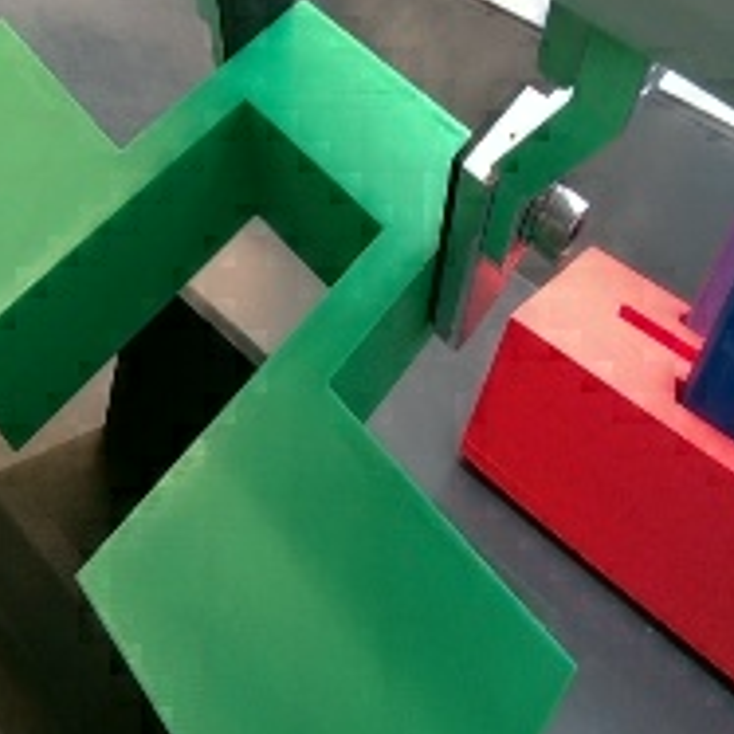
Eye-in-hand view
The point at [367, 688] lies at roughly nine centimetres from the camera.
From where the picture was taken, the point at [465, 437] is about twenty-six centimetres away.
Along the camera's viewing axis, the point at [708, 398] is twenty-five centimetres out.
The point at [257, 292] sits thirty centimetres from the camera.
